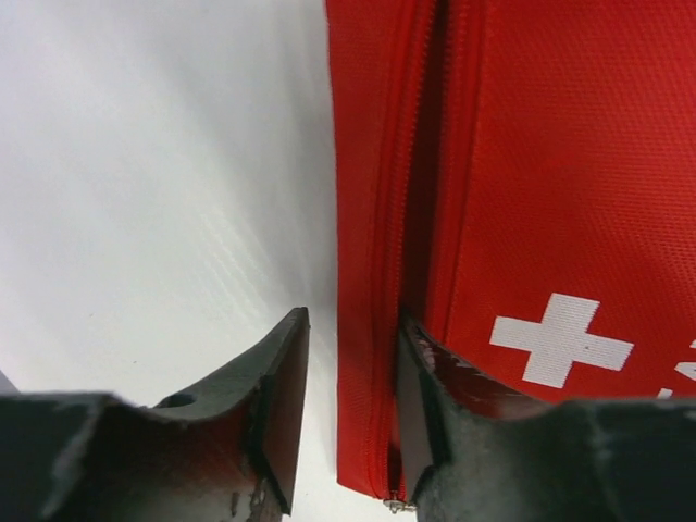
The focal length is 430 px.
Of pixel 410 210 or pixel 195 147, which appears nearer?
pixel 410 210

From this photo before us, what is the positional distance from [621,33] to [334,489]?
20.0 cm

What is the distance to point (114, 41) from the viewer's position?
130mm

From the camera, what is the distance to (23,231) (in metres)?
0.165

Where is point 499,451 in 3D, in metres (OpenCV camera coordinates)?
(0.016, 0.021, 0.045)

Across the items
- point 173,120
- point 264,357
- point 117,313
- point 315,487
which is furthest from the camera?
point 315,487

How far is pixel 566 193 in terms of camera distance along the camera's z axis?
0.325ft

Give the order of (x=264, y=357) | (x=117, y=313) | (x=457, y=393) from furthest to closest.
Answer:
(x=117, y=313) > (x=264, y=357) > (x=457, y=393)

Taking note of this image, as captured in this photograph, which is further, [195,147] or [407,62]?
[195,147]

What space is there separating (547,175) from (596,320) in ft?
0.140

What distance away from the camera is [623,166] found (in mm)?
94

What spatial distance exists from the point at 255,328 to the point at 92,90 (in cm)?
9.9

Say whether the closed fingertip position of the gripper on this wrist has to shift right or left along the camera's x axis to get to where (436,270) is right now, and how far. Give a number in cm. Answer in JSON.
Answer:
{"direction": "right", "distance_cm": 2.4}

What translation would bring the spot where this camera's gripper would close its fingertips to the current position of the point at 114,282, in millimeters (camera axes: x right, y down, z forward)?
(-93, -10, 19)

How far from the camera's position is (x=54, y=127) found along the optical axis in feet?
0.476

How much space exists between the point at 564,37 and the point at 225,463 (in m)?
0.097

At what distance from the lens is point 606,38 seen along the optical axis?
8.4cm

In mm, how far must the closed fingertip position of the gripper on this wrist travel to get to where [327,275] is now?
16

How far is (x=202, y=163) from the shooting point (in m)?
0.142

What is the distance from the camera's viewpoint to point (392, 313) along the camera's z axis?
114mm

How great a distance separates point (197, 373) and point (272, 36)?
0.134 metres

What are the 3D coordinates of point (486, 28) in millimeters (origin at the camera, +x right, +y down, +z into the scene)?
(27, -47, 86)

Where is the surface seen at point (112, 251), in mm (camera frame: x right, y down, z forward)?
(-93, -3, 162)

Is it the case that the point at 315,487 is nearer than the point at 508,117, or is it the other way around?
the point at 508,117

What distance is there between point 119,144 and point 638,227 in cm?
15.7

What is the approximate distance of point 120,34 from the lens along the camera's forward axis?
0.424 feet

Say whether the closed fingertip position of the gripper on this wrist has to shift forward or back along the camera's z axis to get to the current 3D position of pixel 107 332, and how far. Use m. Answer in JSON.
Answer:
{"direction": "forward", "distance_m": 0.030}
